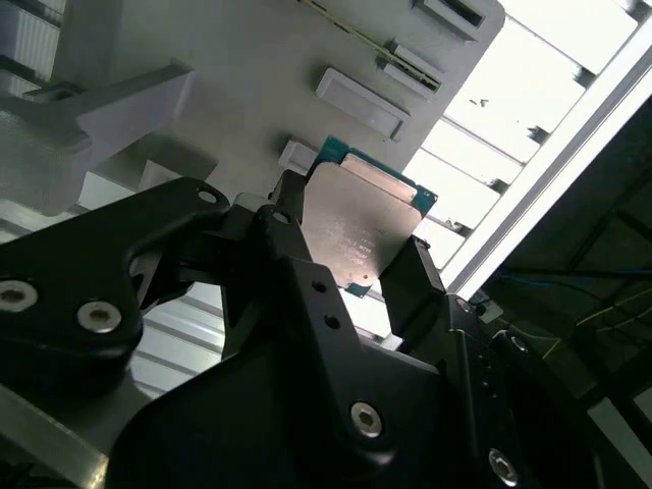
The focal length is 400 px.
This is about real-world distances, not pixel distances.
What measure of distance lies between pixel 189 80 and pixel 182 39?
23 millimetres

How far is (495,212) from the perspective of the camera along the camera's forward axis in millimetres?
285

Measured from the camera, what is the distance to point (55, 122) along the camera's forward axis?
0.408 ft

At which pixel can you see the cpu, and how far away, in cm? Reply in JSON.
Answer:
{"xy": [362, 229], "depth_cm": 14.5}

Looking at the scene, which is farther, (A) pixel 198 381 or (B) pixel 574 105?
(B) pixel 574 105

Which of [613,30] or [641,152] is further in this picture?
[641,152]

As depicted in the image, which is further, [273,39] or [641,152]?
[641,152]

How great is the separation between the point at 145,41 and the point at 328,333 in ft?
0.755

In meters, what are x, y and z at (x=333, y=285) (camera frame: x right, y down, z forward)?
(0.002, 0.009, 0.088)

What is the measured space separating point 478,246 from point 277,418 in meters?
0.266

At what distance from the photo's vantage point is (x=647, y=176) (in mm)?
1092

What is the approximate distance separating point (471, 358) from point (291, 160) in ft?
0.608

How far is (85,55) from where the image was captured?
23.5 cm

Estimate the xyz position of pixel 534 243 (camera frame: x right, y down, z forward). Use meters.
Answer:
(0.630, 0.005, 1.204)

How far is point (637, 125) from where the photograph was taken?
1.033m

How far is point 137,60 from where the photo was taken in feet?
0.772

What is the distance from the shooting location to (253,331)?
0.291 feet

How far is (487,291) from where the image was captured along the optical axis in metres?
1.293
